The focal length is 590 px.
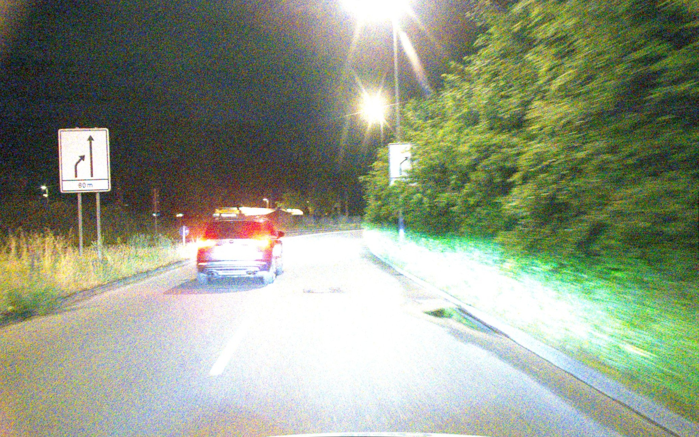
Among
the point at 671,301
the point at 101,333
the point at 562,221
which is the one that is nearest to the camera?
the point at 671,301

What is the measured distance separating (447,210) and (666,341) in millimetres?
12424

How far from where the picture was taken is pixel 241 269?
12774mm

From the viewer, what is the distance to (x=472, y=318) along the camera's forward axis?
931 centimetres

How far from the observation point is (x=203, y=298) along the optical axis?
37.9 feet

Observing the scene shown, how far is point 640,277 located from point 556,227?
1861mm

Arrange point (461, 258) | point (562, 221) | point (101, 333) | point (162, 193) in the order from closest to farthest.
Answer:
point (101, 333)
point (562, 221)
point (461, 258)
point (162, 193)

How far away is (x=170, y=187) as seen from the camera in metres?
51.8

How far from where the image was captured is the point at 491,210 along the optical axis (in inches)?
528

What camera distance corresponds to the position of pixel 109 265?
1355 centimetres

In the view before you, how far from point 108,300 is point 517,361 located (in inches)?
327

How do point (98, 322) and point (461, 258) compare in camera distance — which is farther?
point (461, 258)

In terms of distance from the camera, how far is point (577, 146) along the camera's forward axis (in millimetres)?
9663

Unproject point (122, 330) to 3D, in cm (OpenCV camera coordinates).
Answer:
(-328, 155, 828)

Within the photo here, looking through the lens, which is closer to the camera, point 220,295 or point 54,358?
point 54,358

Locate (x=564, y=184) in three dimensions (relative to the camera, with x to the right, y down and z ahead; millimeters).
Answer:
(3548, -488, 9977)

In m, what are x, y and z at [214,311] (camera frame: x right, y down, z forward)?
(-2.38, 1.55, 9.92)

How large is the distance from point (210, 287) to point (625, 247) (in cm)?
905

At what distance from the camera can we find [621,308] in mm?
6818

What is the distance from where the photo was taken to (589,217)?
9124 mm

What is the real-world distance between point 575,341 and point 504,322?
1.89 m

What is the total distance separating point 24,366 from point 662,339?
6399 mm
